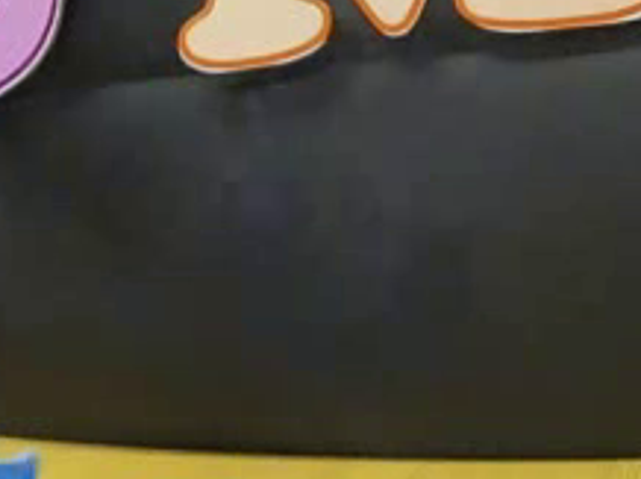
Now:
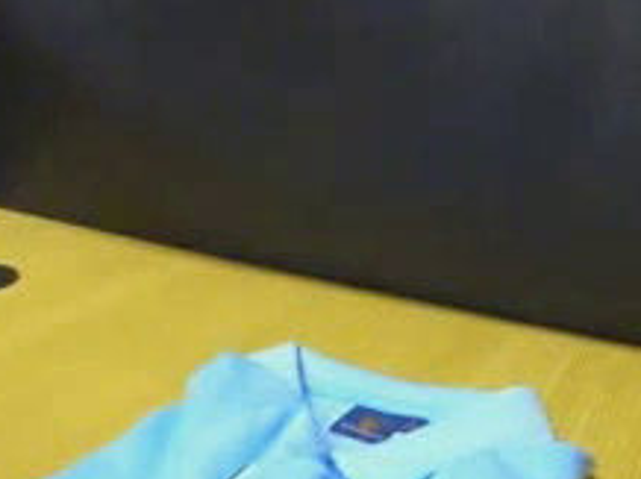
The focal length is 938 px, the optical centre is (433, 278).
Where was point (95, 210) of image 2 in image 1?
[13, 421]
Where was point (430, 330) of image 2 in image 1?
[291, 474]
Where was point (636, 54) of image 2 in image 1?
[406, 222]
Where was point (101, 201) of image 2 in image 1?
[16, 413]
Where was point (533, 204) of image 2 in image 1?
[354, 355]
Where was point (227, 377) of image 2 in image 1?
out of view
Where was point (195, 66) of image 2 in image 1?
[69, 282]
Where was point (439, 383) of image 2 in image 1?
out of view
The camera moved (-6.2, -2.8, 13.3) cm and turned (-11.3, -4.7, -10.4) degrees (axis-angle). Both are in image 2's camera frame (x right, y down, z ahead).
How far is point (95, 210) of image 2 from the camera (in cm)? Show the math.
Match in image 1: (13, 421)
Lens distortion: too large to triangulate
Depth ≈ 67.8 cm
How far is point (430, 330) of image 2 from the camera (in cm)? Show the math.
Match in image 1: (291, 474)
Lens distortion: too large to triangulate
Depth ≈ 58.9 cm
